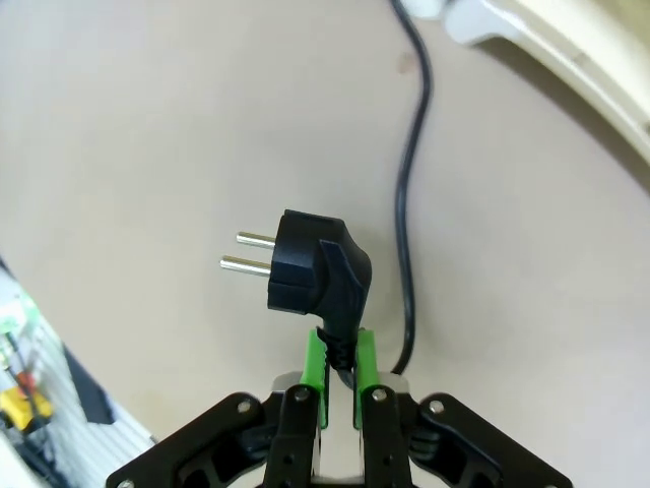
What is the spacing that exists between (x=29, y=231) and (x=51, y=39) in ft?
0.710

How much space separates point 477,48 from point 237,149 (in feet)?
0.590

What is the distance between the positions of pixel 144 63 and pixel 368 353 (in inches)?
11.11

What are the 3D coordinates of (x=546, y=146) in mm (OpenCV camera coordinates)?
(145, -69, 204)

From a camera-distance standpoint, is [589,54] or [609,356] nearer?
[589,54]

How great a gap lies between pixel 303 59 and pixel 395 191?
111mm

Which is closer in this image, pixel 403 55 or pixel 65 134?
pixel 403 55

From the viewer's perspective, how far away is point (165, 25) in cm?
24.6

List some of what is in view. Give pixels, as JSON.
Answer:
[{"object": "cable", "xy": [403, 194]}]

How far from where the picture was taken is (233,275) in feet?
0.815

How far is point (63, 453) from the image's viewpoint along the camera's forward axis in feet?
1.654

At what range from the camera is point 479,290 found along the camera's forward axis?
0.721ft

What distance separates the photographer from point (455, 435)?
84mm

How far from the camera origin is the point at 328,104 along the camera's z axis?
22.8 centimetres

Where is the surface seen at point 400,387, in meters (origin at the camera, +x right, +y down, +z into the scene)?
(0.025, 0.044, 0.114)

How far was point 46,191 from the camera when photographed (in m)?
0.281

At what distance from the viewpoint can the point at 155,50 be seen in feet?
0.815

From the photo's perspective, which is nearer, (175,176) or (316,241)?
(316,241)
